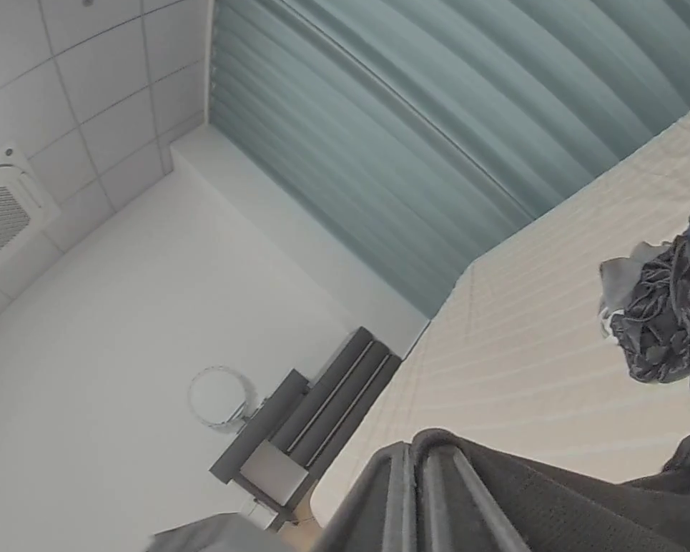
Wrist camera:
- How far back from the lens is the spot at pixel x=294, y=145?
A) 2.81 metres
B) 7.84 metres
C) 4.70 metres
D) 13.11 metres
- A)
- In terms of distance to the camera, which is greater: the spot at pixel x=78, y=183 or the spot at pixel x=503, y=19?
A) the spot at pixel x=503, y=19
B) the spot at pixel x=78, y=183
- B)
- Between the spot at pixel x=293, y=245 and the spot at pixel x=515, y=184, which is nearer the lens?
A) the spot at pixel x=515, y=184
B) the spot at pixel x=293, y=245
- A)
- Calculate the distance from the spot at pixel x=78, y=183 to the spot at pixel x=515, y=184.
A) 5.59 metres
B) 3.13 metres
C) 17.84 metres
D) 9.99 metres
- B)
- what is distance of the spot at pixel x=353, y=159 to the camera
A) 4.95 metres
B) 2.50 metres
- B)
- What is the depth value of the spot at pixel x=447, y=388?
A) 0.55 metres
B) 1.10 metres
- B)
